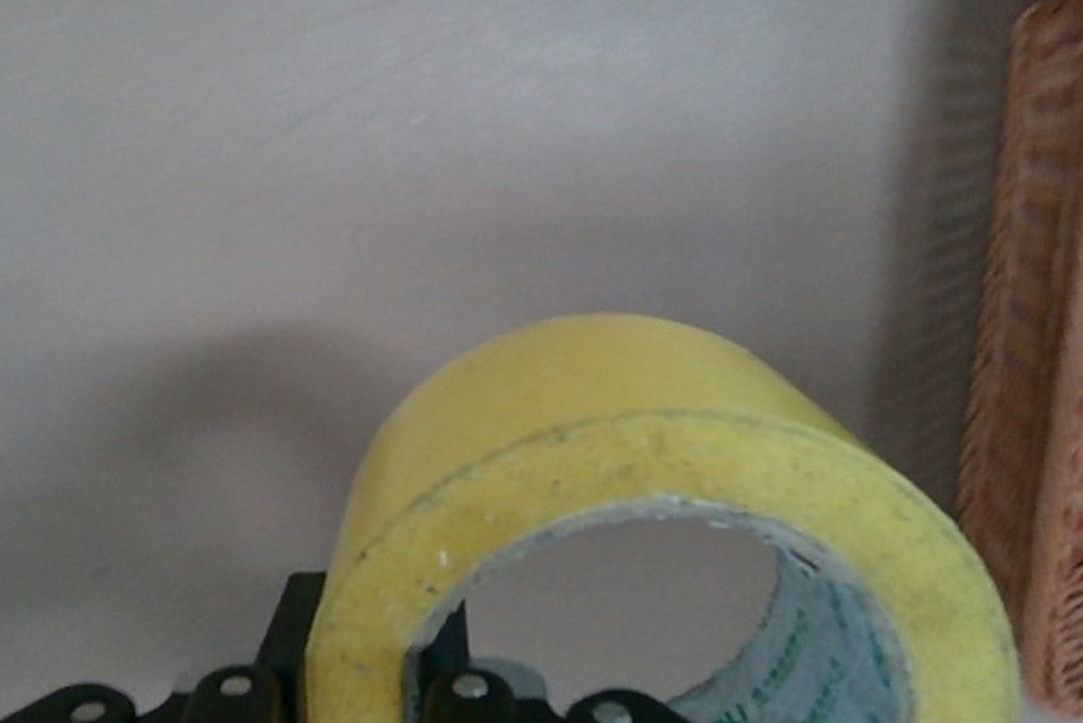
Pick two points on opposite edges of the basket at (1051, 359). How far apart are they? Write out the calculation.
True span ~ 28.7 cm
Edge pixels: (1031, 7), (1031, 694)
Span in the image = 694 - 7 = 687 px
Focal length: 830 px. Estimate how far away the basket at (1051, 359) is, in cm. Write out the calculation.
Depth = focal length * true span / span in the image = 830 * 28.7 / 687 = 34.7 cm
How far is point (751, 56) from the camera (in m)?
0.323
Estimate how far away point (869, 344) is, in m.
0.367
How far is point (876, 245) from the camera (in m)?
0.359
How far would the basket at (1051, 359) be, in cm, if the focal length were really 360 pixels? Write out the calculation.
Depth = focal length * true span / span in the image = 360 * 28.7 / 687 = 15.0 cm
